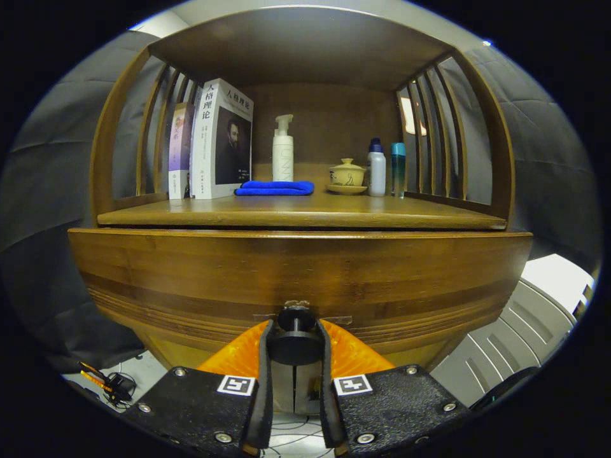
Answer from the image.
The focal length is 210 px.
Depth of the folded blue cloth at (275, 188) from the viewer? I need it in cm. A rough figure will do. 36 cm
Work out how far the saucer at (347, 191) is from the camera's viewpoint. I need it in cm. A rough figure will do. 39 cm
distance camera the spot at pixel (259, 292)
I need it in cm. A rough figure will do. 15 cm
